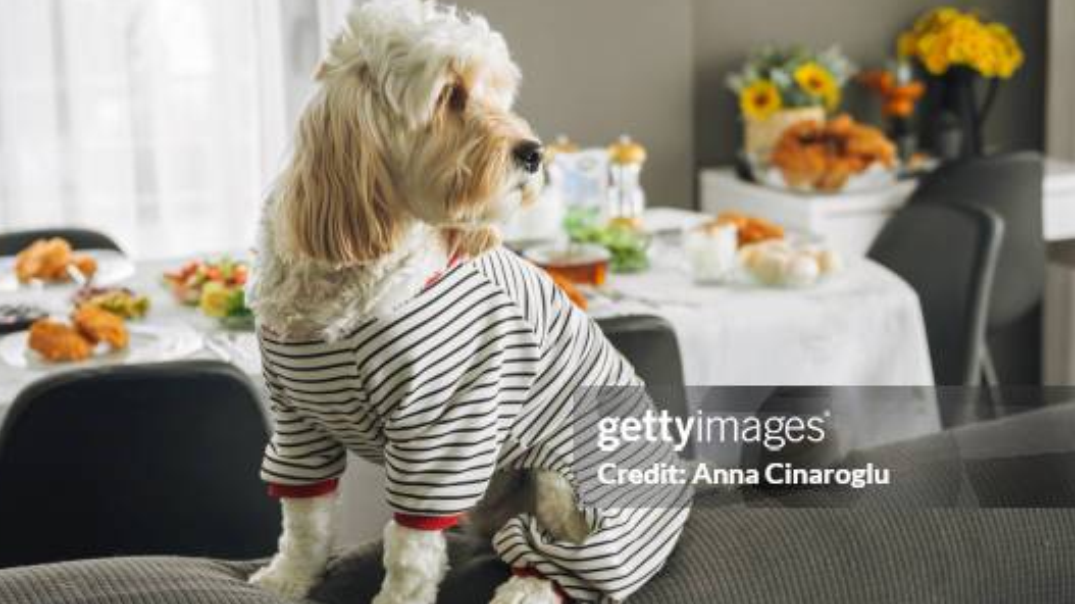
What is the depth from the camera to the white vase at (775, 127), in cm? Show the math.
Edges: (749, 160), (820, 107)
Real size across the view ≈ 23.9 cm
Size in pixels = √((820 - 749)² + (160 - 107)²) = 89 px
Focal length ≈ 1480 px
Distance from the camera = focal length · real size / size in pixels = 1480 · 23.9 / 89 = 397.4 cm
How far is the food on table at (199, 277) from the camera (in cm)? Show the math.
Edges: (171, 294), (243, 261)
Real size across the view ≈ 14.4 cm
Size in pixels = √((243 - 171)² + (294 - 261)²) = 79 px
Distance from the camera = focal length · real size / size in pixels = 1480 · 14.4 / 79 = 269.8 cm
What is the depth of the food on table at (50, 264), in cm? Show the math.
Edges: (13, 266), (97, 265)
Real size across the view ≈ 16.1 cm
Size in pixels = √((97 - 13)² + (266 - 265)²) = 84 px
Distance from the camera = focal length · real size / size in pixels = 1480 · 16.1 / 84 = 283.7 cm
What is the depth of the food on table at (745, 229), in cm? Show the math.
Edges: (715, 217), (783, 237)
Real size across the view ≈ 13.9 cm
Size in pixels = √((783 - 715)² + (237 - 217)²) = 71 px
Distance from the camera = focal length · real size / size in pixels = 1480 · 13.9 / 71 = 289.7 cm
